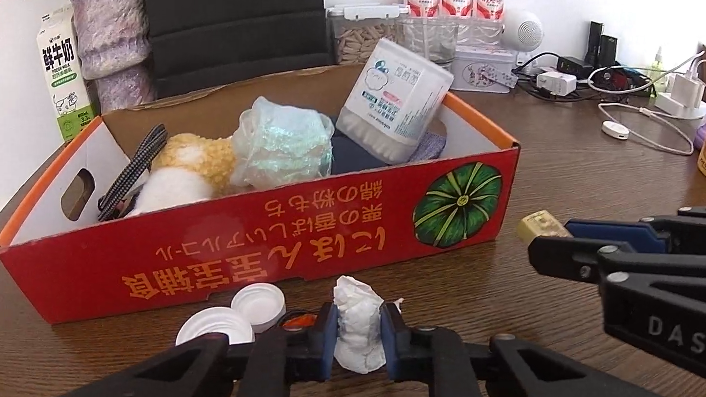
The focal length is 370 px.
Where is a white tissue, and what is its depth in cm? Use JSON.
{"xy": [358, 352], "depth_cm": 13.8}
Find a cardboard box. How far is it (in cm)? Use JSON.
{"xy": [76, 268], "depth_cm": 15.8}
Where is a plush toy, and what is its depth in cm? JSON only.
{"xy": [193, 167], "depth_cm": 22.9}
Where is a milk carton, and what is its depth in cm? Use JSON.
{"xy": [66, 86], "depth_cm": 41.8}
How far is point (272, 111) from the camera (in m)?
0.207
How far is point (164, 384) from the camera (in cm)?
6.5
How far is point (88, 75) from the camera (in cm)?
40.2
